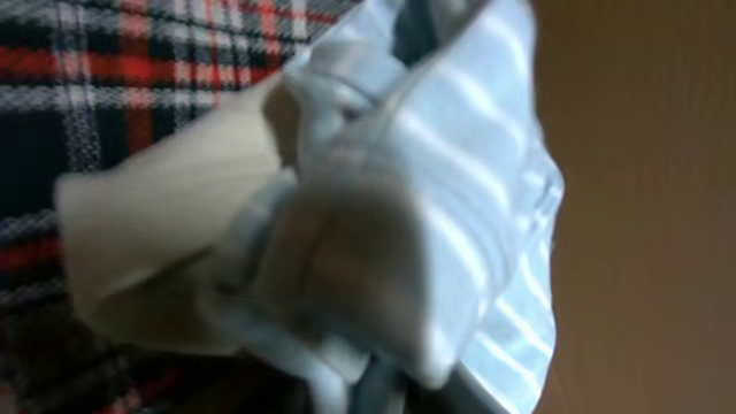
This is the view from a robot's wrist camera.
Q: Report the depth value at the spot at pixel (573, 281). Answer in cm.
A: ~38.9 cm.
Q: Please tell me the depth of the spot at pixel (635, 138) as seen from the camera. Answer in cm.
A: ~25.3 cm.
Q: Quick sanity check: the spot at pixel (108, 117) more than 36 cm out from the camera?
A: No.
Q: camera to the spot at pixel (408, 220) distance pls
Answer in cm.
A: ~7.6 cm.
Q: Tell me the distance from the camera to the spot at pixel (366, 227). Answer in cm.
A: ~7.8 cm.
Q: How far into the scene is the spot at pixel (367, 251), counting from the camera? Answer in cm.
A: ~7.6 cm.
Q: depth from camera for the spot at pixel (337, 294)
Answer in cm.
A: ~7.7 cm.
